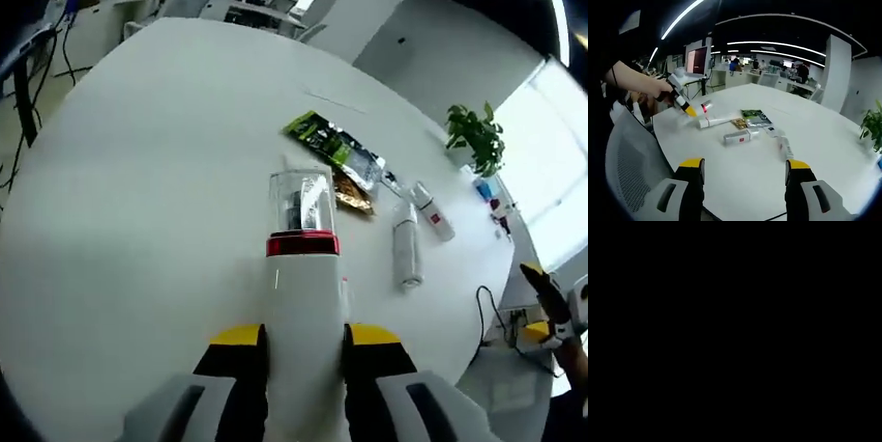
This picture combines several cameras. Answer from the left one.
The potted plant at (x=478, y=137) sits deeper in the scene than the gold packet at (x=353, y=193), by 0.386 m.
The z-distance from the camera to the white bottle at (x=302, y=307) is 0.091 m.
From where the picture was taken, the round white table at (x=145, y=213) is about 0.150 m away.
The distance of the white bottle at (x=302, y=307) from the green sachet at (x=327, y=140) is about 0.273 m.
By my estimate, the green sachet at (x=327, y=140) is 0.309 m from the camera.
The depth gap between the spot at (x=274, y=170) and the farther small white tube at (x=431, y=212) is 0.096 m.
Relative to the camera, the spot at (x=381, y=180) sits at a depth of 0.328 m.
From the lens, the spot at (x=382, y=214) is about 0.284 m away.
